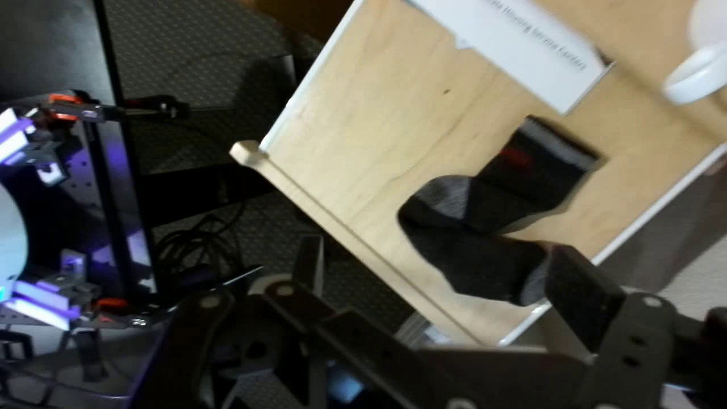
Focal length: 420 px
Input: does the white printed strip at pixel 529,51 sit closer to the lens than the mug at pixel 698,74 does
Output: no
